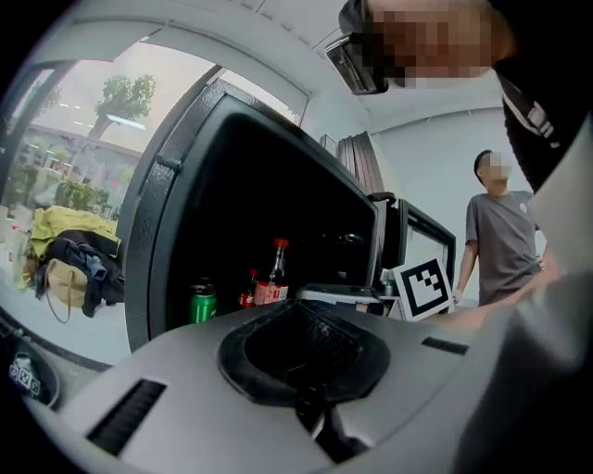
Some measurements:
the surface at (x=412, y=164) distance to camera (centimetres): 122.8
range delta the surface at (x=412, y=180) minus the surface at (x=276, y=248) (centimetres): 96.3
the surface at (x=388, y=125) minus the surface at (x=260, y=119) depth (centimetres): 128.2
the surface at (x=276, y=124) range from camera (centimetres): 13.2
